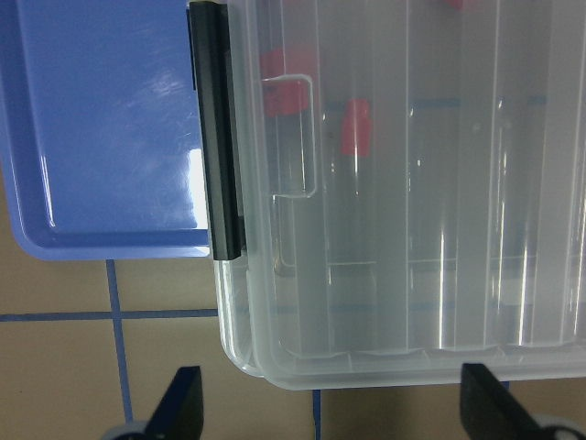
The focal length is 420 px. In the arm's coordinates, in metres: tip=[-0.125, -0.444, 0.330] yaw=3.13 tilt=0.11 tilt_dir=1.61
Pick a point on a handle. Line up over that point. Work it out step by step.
Handle: at (206, 16)
Where the gripper would land: (304, 209)
Offset right in the picture ≈ -0.068 m
Offset up in the picture ≈ 0.163 m
Picture right, in the arm's axes = (cos(yaw), sin(yaw)) = (cos(3.13), sin(3.13)) = (-1.000, 0.012)
Picture up, in the arm's axes = (-sin(yaw), cos(yaw)) = (-0.012, -1.000)
Move = offset right · picture right + offset up · picture up = -0.068 · (-1.000, 0.012) + 0.163 · (-0.012, -1.000) = (0.066, -0.164) m
Goal = tip + move = (-0.125, -0.444) + (0.066, -0.164) = (-0.059, -0.608) m
Length of the move = √(0.066² + (-0.164)²) = 0.177 m
Lined up already (within 0.02 m)? 0.177 ≥ 0.02, so no
